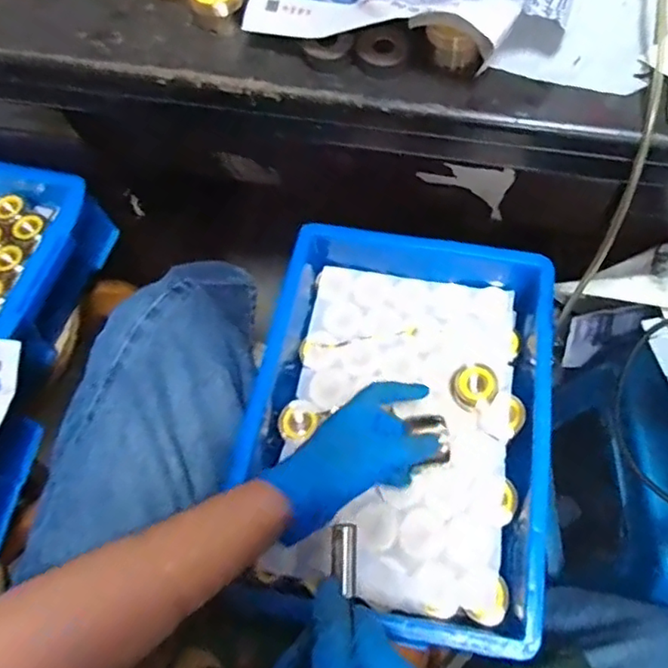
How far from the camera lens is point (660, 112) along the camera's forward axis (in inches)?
14.83

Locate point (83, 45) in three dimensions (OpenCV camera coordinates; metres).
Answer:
(-0.189, -0.222, 0.452)

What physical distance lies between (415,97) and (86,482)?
1.209ft

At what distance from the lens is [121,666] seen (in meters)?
0.39

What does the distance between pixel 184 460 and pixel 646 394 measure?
0.48 m

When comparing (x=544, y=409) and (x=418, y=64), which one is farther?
(x=544, y=409)

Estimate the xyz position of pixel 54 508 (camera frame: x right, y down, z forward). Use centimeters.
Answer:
(-19.4, 11.9, 47.9)

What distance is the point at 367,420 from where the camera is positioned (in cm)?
47.0

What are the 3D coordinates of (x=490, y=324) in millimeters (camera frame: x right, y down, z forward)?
(167, -11, 605)

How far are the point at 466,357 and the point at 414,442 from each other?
0.16m

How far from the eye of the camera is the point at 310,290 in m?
0.64

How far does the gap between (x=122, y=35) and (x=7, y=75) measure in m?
0.10

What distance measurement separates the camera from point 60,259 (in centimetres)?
66.1

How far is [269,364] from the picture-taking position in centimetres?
55.9

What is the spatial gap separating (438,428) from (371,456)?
0.06 metres

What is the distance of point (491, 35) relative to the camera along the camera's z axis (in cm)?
34.7

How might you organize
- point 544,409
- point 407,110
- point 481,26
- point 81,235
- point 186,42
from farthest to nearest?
1. point 81,235
2. point 544,409
3. point 186,42
4. point 407,110
5. point 481,26

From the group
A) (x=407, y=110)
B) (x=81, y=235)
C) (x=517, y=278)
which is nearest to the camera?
(x=407, y=110)

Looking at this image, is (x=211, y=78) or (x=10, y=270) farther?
(x=10, y=270)

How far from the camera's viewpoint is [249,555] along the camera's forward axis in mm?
422

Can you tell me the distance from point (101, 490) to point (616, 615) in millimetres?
460

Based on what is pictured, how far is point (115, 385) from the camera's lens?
1.593ft

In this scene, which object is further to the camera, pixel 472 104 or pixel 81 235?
pixel 81 235
